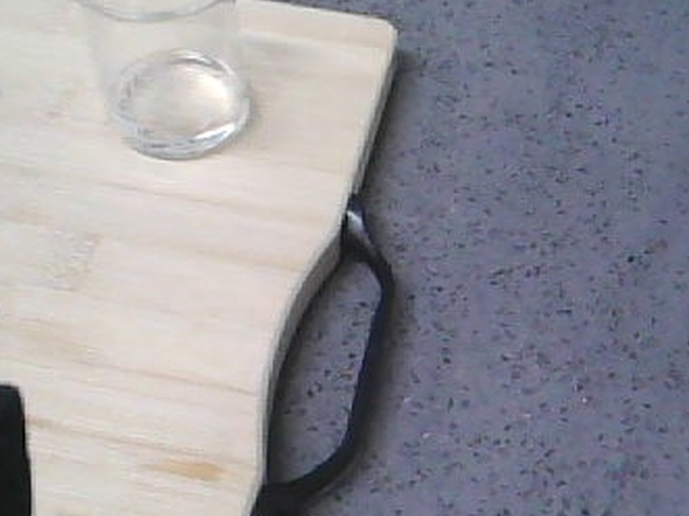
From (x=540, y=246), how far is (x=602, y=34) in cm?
11.0

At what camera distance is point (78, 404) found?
267 millimetres

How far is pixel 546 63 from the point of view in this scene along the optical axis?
37.2cm

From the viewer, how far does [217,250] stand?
0.975 feet

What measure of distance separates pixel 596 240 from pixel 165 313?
0.445 feet

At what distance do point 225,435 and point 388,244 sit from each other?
0.09 meters

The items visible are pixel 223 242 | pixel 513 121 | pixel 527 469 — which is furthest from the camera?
pixel 513 121

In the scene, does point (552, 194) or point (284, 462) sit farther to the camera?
point (552, 194)

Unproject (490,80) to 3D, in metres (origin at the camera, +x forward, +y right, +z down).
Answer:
(0.367, 0.053, -0.065)

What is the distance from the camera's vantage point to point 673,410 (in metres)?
0.28

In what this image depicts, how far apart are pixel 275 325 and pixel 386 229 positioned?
60mm

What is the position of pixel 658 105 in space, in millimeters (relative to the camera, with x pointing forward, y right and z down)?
(358, 113, -55)

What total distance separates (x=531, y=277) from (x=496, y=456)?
0.06m

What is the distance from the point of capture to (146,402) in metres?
0.27

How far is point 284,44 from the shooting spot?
35.2cm

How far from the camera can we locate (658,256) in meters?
0.32

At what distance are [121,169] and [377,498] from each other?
0.13 metres

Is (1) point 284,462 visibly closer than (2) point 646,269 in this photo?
Yes

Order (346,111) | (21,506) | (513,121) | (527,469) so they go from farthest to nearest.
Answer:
(513,121) → (346,111) → (527,469) → (21,506)

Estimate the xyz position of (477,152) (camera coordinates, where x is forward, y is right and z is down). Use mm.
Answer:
(344, 45, -36)

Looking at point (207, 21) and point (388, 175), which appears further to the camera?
point (388, 175)

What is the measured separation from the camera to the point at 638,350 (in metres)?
0.30

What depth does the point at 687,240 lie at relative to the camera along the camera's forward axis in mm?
321
